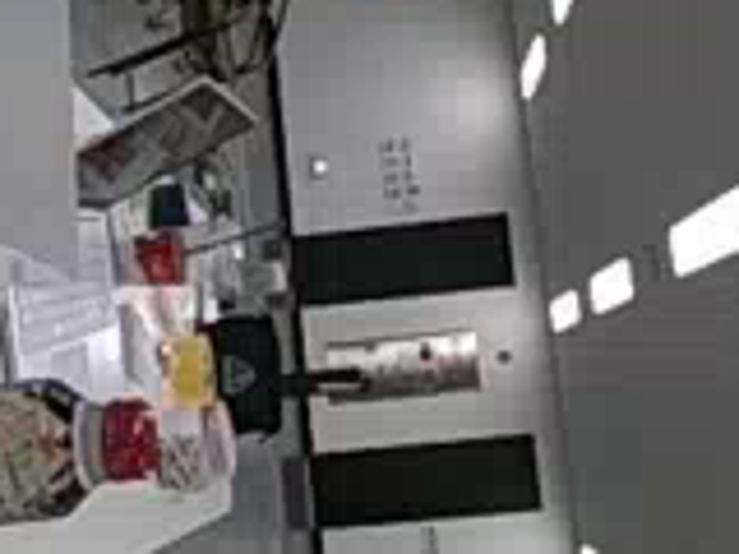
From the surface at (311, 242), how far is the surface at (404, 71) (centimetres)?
153.3
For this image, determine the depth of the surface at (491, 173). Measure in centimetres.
784.1
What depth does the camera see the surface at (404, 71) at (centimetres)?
786.3
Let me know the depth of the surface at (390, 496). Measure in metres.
7.524
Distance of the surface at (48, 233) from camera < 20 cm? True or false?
False
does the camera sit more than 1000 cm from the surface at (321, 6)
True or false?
False
